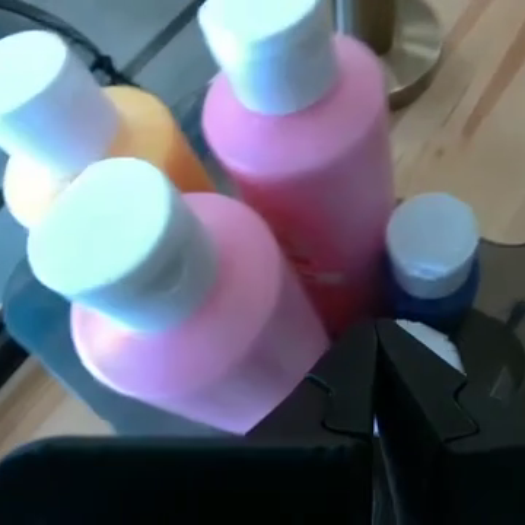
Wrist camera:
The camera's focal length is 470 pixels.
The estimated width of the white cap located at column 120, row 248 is 32 mm.
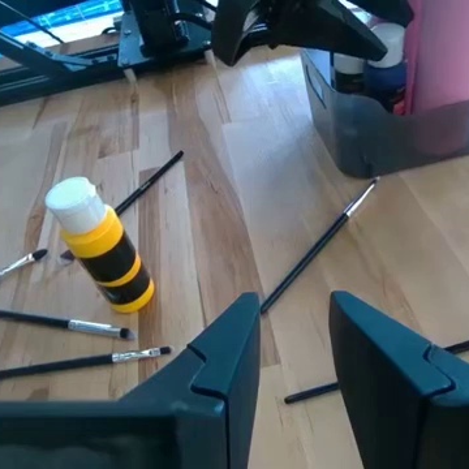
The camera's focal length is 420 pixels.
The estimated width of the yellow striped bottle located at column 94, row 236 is 32 mm.
